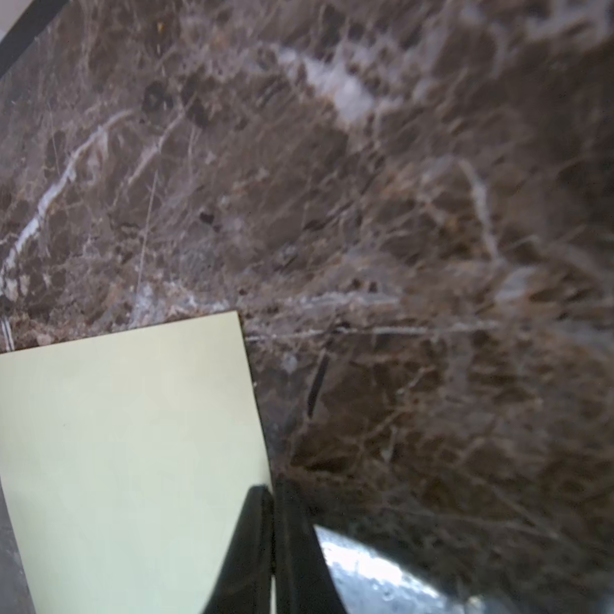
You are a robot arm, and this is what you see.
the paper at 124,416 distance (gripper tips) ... 3 in
